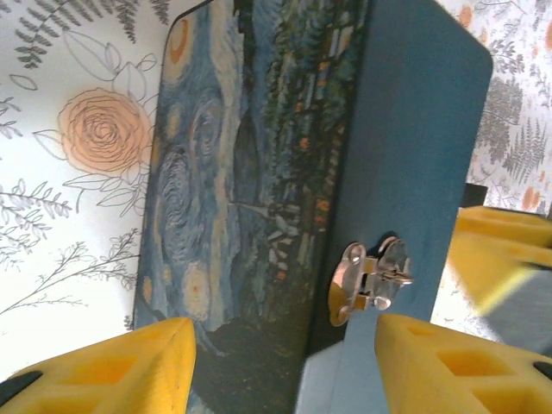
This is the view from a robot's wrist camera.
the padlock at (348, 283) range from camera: 87mm
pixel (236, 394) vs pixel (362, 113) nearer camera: Pixel (362, 113)
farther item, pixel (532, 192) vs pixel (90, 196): Pixel (532, 192)
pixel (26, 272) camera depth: 155mm
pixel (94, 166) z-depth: 162mm
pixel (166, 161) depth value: 160mm
